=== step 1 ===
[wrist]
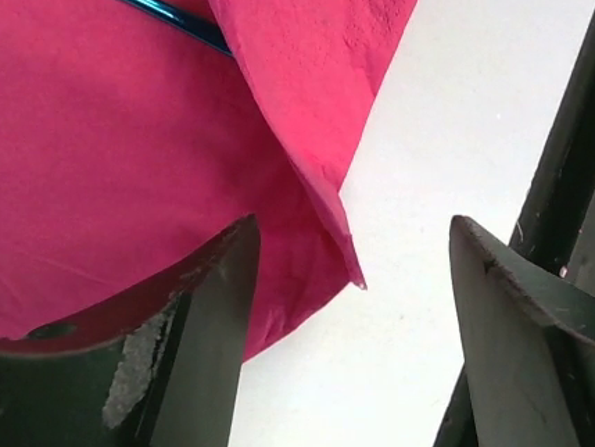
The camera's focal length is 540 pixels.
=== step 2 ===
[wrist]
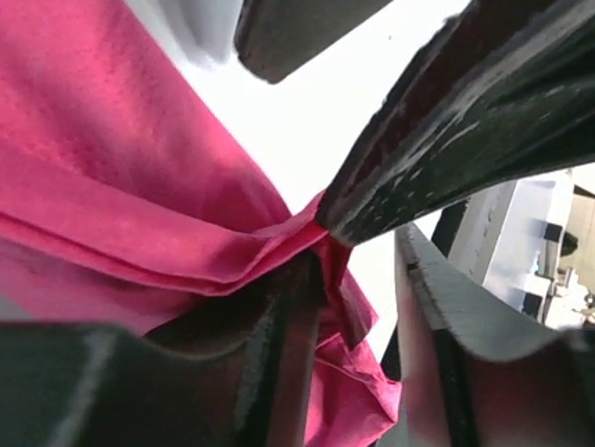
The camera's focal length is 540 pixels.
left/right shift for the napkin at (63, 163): Left 4.4 centimetres.
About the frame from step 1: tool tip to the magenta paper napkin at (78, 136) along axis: 2.1 centimetres.
